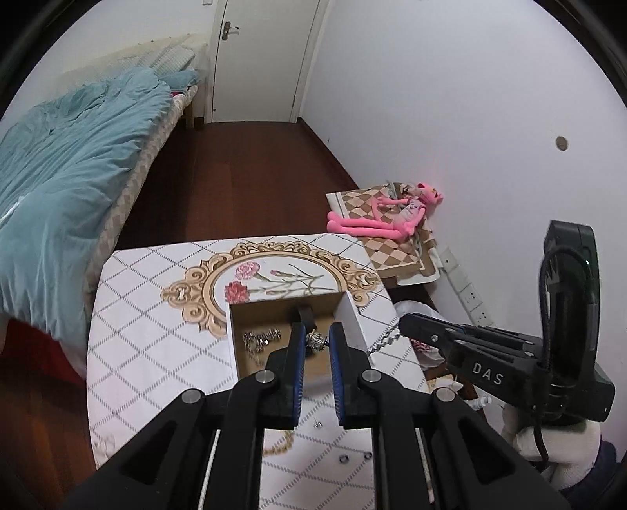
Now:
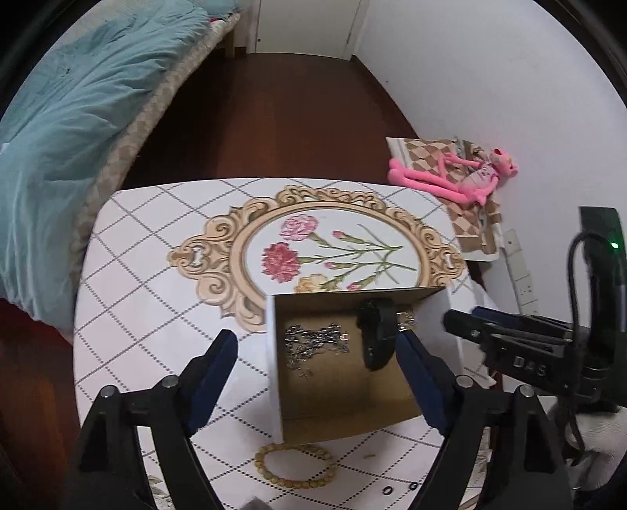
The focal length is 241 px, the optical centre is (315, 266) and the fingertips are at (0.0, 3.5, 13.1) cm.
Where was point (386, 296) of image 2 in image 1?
[304, 303]
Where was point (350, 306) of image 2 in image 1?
[282, 315]
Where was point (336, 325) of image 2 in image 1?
[275, 329]
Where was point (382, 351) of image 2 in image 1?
[308, 344]
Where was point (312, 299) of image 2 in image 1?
[255, 309]
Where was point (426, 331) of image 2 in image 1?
[344, 329]
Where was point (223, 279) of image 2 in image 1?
[199, 307]
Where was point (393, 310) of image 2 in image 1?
[312, 314]
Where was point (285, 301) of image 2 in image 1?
[238, 311]
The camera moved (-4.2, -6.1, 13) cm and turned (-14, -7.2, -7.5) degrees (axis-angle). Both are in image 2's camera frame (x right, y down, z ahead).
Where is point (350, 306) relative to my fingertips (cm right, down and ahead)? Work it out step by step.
Same point in image 1: (282, 315)
Lens distortion: small
Corrected for the turn = (282, 315) rotated by (14, 7.2, 7.5) degrees = (311, 253)
Parallax in y = 253 - 306 = -53 px
Pixels from centre = 253 - 266 = -13 px
Depth = (focal length * move down - pixels from centre * move ahead) / parallax = (241 * (-6.1) - (-13) * 13) / (-53) = (-1470.1 - (-169)) / (-53) = -1301.1 / (-53) = 24.5 cm
Right of the camera = (x - centre x) * depth / focal length = (350 - 315) * 24.5 / 241 = 3.6 cm
Down from the camera = (y - centre y) * depth / focal length = (306 - 266) * 24.5 / 241 = 4.1 cm
From the fingertips = (right, down, depth) - fingertips = (3.6, 4.1, 24.5) - (0.0, 3.5, 13.1) = (3.6, 0.6, 11.4) cm
Between the fingers? no
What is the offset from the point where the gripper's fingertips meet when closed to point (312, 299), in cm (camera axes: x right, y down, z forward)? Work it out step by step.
Same point in image 1: (255, 309)
Lens distortion: small
Corrected for the turn = (255, 309) rotated by (14, 7.2, 7.5) degrees = (286, 243)
Parallax in y = 243 - 299 = -56 px
Pixels from centre = 243 - 266 = -23 px
Depth = (focal length * move down - pixels from centre * move ahead) / parallax = (241 * (-6.1) - (-23) * 13) / (-56) = (-1470.1 - (-299)) / (-56) = -1171.1 / (-56) = 20.9 cm
Right of the camera = (x - centre x) * depth / focal length = (312 - 315) * 20.9 / 241 = -0.3 cm
Down from the camera = (y - centre y) * depth / focal length = (299 - 266) * 20.9 / 241 = 2.9 cm
From the fingertips = (right, down, depth) - fingertips = (-0.3, 2.9, 20.9) - (0.0, 3.5, 13.1) = (-0.3, -0.6, 7.8) cm
Between the fingers? no
